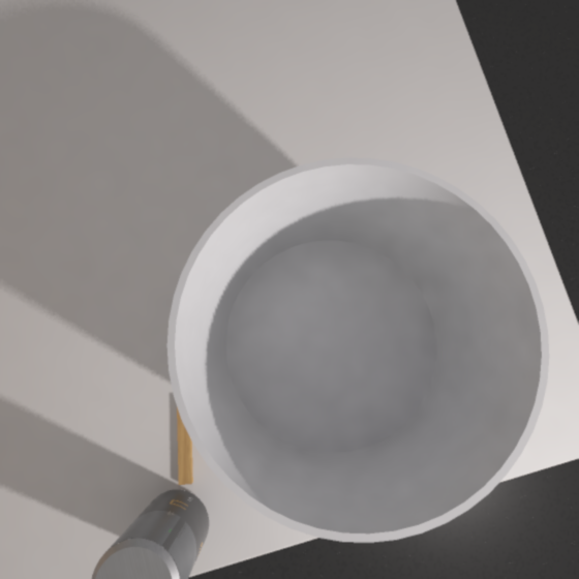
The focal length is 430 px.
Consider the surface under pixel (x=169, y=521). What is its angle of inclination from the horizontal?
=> 90°
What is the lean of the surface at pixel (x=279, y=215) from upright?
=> 1°
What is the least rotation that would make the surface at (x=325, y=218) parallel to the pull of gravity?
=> 2°
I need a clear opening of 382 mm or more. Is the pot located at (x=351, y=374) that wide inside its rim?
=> no
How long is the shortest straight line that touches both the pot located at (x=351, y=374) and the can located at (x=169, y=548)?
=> 85 mm
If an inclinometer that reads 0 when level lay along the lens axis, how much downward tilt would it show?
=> 82°
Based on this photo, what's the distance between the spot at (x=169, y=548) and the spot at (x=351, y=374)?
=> 226 mm
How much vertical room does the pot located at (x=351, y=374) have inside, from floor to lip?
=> 184 mm
